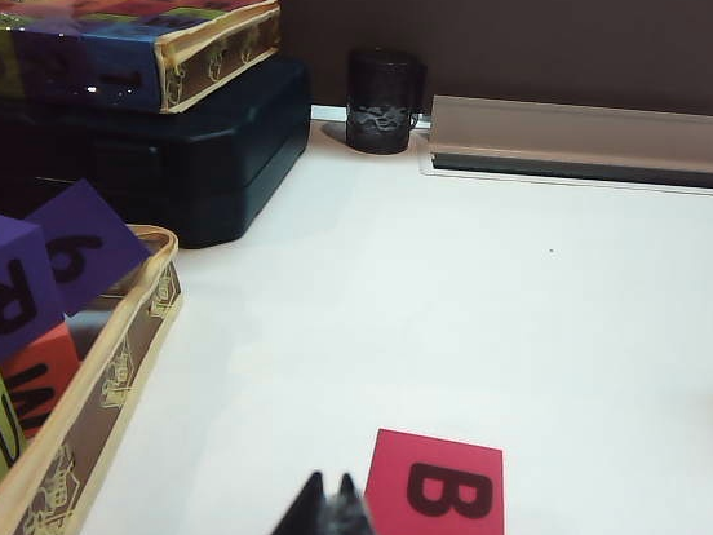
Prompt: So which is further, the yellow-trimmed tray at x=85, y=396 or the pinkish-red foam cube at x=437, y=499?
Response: the yellow-trimmed tray

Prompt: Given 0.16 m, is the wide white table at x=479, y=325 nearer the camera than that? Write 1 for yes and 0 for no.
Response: 0

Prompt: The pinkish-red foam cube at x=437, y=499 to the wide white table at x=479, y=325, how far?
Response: about 0.190 m

